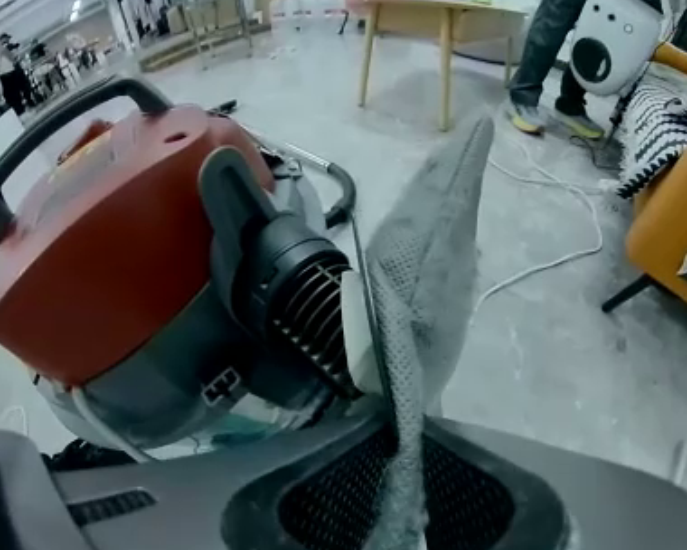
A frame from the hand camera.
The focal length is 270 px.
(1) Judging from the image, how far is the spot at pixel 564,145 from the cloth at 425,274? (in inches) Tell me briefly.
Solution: Straight line: 50.4 inches.
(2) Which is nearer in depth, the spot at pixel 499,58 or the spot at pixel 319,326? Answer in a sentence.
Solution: The spot at pixel 319,326 is closer.
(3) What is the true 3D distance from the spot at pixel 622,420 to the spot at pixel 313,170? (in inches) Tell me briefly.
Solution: 40.2 inches
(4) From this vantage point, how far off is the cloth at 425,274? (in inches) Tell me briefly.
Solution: About 4.2 inches.
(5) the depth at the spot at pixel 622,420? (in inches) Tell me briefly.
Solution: 12.5 inches or so.
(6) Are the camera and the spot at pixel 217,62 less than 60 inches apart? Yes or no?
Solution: no
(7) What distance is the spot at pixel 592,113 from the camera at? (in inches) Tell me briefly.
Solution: Depth: 39.4 inches.
